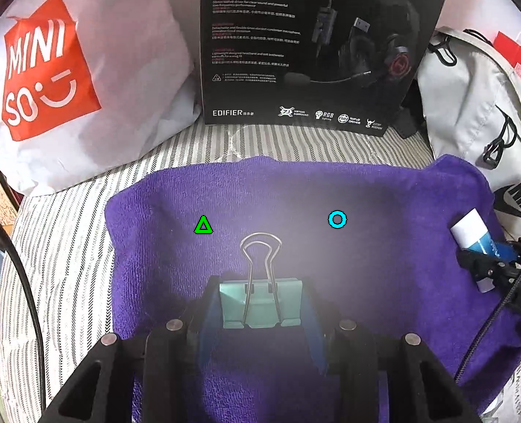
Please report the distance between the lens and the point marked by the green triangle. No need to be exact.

about 13 cm

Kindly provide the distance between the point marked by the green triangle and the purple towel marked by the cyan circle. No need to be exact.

about 9 cm

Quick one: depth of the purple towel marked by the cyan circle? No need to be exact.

about 15 cm

